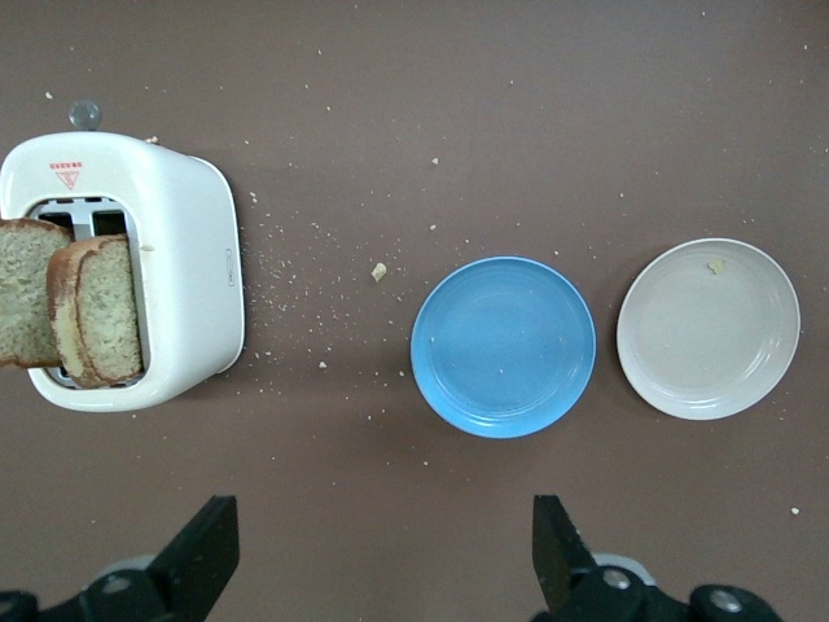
Set the gripper width for the blue plate: how wide is it?
196 mm.

What is the distance between the camera and the blue plate?
552 mm.

